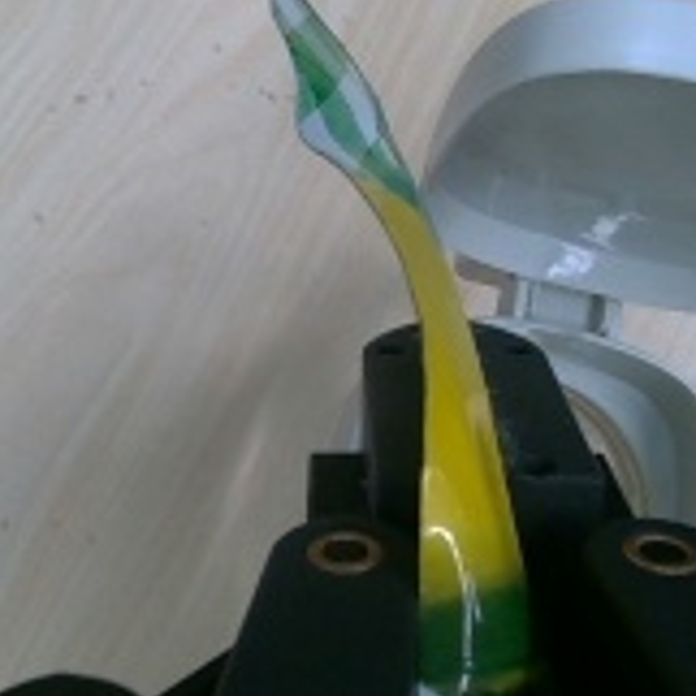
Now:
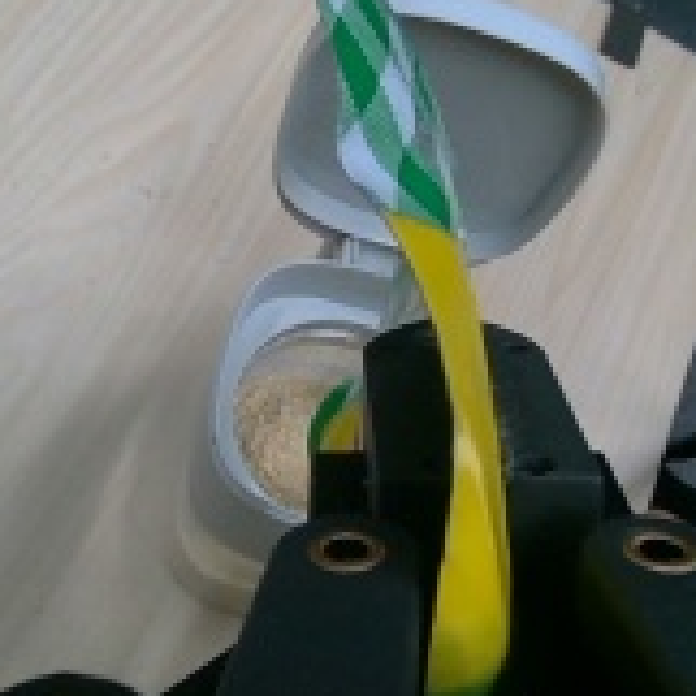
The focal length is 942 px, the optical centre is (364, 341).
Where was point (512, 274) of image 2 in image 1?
out of view
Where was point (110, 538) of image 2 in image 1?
[236, 547]
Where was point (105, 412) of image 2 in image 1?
[227, 394]
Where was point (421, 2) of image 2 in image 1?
[671, 41]
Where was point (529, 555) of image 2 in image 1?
on the gripper
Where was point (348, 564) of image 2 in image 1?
on the gripper
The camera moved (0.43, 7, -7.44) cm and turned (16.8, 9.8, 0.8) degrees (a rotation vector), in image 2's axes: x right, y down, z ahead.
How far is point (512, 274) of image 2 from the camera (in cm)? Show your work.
In image 1: out of view, so can't triangulate
Depth ~ 40.5 cm
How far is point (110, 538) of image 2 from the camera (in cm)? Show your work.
In image 1: (236, 547)
Lens distortion: small
With the camera's turn undone = (236, 547) rotated by (-16.8, -9.8, -0.8) degrees = (44, 887)
Parallax in y = 887 - 538 = 349 px
Pixels from centre = 887 - 341 = 546 px
Depth = (focal length * move down - pixels from centre * move ahead) / parallax = (942 * 7 - 546 * (-7.44)) / 349 = (6594 - (-4062.24)) / 349 = 10656.24 / 349 = 30.5 cm
